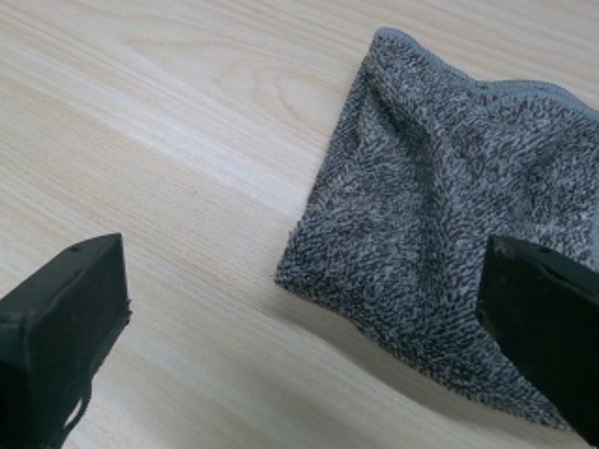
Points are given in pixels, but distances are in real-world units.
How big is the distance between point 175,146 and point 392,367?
0.452 ft

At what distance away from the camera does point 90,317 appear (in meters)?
0.07

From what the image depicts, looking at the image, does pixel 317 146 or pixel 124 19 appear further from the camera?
pixel 124 19

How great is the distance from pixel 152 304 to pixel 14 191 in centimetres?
8.6

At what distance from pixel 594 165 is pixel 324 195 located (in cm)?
12.6

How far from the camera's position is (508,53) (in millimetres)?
242

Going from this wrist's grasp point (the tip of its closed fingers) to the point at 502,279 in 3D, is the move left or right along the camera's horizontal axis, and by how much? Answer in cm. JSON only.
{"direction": "right", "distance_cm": 4.3}

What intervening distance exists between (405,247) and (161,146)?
0.12 meters

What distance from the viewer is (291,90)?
215 millimetres

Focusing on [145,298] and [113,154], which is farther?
[113,154]

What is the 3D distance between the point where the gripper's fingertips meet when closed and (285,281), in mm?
42

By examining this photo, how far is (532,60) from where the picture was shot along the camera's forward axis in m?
0.24

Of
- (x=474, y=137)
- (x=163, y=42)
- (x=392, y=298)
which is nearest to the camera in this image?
(x=392, y=298)

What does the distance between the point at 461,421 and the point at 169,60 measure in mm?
217

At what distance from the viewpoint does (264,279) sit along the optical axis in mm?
170

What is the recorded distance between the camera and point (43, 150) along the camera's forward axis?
186 millimetres

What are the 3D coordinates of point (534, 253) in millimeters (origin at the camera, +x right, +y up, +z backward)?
(47, -6, -86)

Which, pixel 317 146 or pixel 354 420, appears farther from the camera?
pixel 317 146

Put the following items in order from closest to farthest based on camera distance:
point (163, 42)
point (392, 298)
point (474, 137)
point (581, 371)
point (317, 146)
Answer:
1. point (581, 371)
2. point (392, 298)
3. point (474, 137)
4. point (317, 146)
5. point (163, 42)

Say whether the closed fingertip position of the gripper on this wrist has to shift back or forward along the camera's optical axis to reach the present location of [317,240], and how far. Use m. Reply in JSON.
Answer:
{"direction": "forward", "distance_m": 0.035}

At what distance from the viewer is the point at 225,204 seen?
7.18 inches

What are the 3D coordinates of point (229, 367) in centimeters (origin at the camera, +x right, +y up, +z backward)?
(-2.7, -5.5, -15.3)

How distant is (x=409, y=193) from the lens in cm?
17.3

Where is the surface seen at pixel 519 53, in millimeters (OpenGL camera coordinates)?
(126, 99, -243)

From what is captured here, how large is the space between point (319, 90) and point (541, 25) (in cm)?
14.8

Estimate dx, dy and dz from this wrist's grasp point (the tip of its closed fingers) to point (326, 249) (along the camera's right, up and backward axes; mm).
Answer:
(10, -3, -35)

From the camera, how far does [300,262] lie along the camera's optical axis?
0.487 feet
